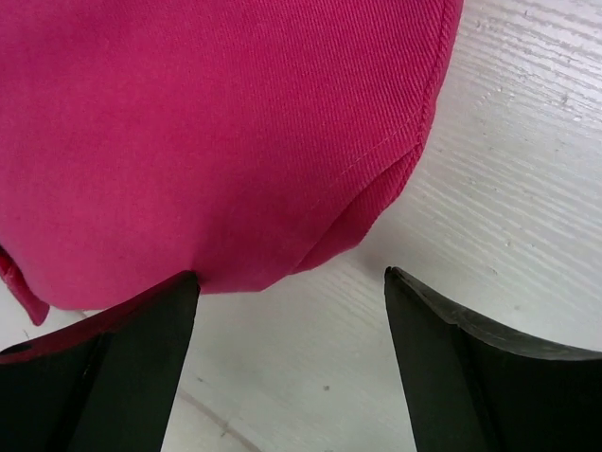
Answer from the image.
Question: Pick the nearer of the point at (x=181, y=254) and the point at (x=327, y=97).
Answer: the point at (x=327, y=97)

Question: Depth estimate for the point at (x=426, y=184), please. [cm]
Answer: 17.2 cm

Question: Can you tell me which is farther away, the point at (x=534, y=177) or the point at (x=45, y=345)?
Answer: the point at (x=534, y=177)

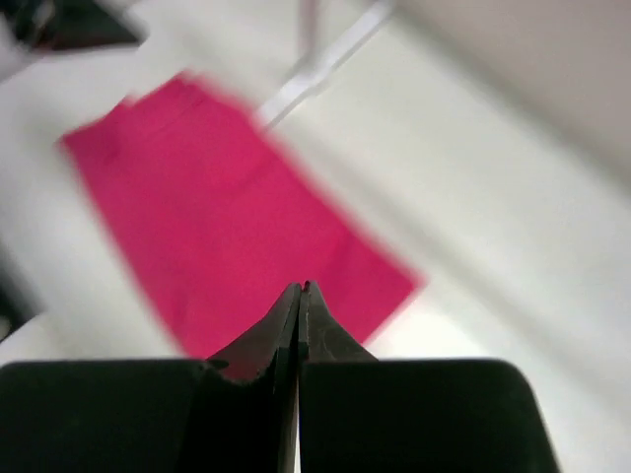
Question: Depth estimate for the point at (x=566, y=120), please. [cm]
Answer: 57.3 cm

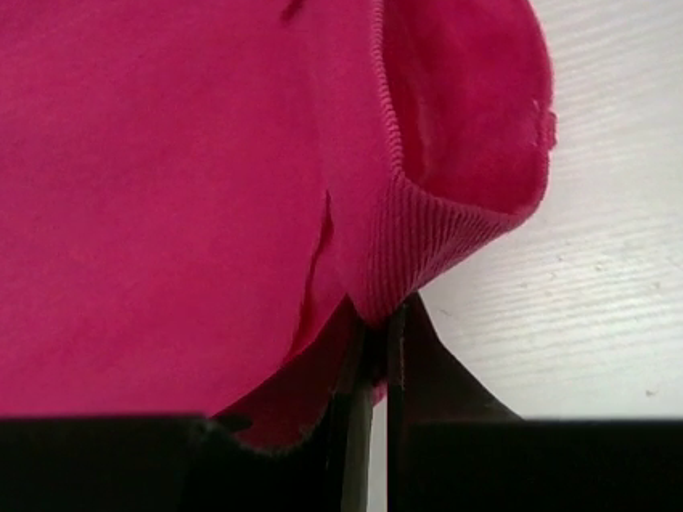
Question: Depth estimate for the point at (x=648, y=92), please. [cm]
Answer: 20.8 cm

